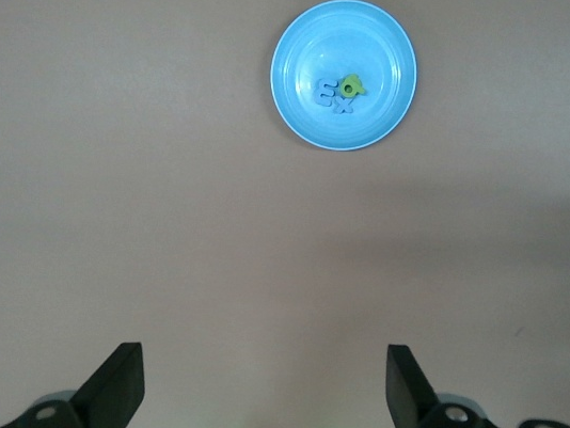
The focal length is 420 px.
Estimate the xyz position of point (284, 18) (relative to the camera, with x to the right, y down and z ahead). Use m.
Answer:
(-0.001, -0.273, 0.575)

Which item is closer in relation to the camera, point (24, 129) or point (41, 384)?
point (24, 129)

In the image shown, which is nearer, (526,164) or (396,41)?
(396,41)

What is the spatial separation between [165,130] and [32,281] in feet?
1.096

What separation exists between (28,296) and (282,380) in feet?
1.442

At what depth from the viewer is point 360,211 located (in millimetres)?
627

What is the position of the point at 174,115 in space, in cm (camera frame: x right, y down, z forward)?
(-16.2, -14.4, 60.9)

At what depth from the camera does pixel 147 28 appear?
1.919 ft

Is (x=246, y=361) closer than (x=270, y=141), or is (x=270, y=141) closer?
(x=270, y=141)

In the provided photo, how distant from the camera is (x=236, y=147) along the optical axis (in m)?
0.615

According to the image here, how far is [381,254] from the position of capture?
63.9 cm

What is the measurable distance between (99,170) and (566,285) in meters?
0.745

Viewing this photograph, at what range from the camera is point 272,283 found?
656 mm

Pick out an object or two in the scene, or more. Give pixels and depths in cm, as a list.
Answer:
- blue plate (309, 37): 56.7 cm

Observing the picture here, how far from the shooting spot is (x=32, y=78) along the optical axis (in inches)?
23.84

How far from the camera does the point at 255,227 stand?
639 mm

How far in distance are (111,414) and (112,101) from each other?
1.866ft

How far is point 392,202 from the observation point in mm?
622
